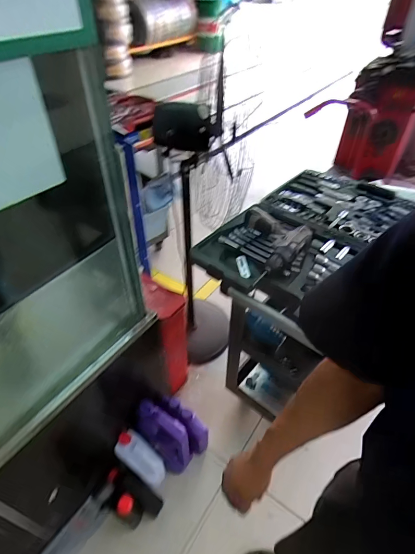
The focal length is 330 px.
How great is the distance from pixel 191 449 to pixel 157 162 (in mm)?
1322

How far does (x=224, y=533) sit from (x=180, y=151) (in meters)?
1.257

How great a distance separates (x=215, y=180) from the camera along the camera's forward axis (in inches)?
43.26

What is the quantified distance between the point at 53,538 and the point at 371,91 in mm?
2972

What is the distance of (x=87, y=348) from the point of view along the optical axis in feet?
3.020

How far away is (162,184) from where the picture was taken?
5.830ft

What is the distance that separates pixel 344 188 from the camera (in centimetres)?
118.6

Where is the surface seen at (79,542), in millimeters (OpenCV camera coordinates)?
(-411, 851, 1074)

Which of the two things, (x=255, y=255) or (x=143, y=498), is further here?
(x=143, y=498)

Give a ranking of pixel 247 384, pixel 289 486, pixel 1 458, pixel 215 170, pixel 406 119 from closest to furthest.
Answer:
pixel 1 458 < pixel 215 170 < pixel 289 486 < pixel 247 384 < pixel 406 119

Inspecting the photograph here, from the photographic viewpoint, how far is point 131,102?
158.3 centimetres

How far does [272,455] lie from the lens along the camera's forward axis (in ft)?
1.652

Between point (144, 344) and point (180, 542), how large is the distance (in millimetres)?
666

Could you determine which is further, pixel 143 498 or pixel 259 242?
pixel 143 498

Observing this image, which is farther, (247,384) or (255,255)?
(247,384)

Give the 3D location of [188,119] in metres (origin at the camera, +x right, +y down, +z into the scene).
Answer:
(-0.055, -0.468, 0.992)

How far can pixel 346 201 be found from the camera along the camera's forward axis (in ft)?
3.702

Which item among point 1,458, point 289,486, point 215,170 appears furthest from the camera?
point 289,486

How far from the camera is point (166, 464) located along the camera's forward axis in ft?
3.970

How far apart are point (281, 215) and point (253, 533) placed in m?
1.048

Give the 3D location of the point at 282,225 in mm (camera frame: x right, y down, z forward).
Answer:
(220, -150, 977)

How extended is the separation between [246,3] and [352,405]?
2.411 metres

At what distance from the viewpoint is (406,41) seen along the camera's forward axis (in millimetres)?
2168
